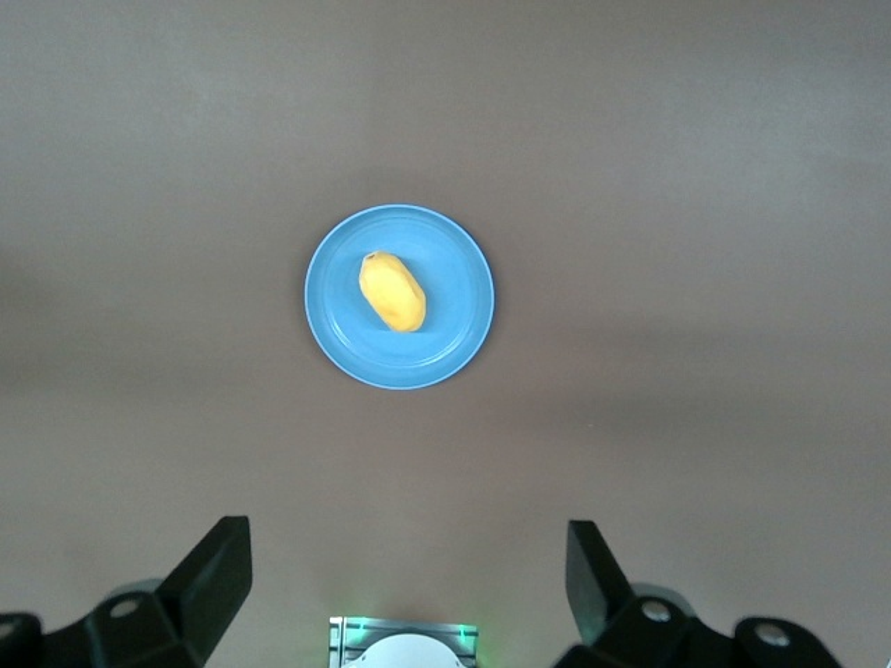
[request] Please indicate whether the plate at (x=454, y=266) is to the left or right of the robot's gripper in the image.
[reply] Right
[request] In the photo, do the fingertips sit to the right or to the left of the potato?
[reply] Right
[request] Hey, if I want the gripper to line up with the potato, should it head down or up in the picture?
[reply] Up
